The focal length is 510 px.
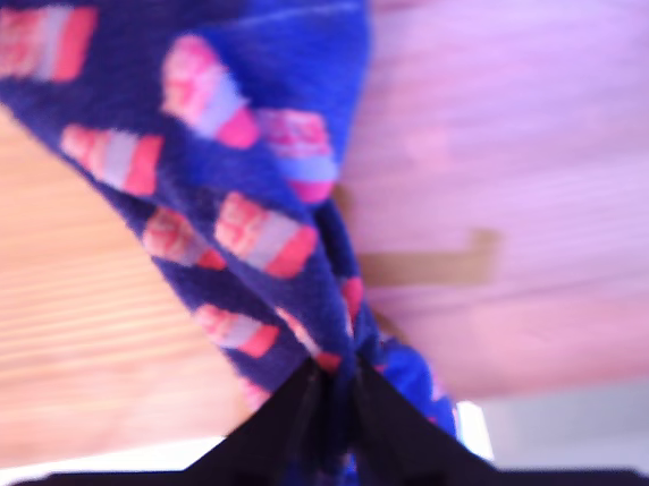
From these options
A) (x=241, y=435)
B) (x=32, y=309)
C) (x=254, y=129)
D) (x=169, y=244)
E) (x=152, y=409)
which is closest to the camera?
(x=241, y=435)

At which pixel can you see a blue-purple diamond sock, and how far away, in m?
(209, 176), 0.112 m

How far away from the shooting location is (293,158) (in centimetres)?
11.4

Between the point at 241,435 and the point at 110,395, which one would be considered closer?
the point at 241,435

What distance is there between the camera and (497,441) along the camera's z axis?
19.0 cm

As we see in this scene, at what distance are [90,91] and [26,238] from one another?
0.059 meters

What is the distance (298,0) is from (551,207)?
0.085 metres

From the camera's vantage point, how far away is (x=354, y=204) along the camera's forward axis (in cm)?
14.2

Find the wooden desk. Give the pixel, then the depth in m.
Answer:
[539, 152], 0.133 m

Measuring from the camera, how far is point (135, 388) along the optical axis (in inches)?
7.09

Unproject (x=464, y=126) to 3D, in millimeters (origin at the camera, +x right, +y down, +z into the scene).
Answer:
(35, -29, 130)

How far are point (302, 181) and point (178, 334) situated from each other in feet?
0.263

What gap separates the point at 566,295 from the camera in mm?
155

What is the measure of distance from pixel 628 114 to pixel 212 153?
100 mm

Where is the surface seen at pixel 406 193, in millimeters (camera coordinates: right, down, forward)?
(22, -13, 140)

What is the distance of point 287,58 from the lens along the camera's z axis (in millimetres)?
109

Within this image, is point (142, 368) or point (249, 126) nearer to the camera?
point (249, 126)

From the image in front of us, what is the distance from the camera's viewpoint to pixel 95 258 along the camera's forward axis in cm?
15.3

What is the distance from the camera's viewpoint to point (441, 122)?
13.0 cm
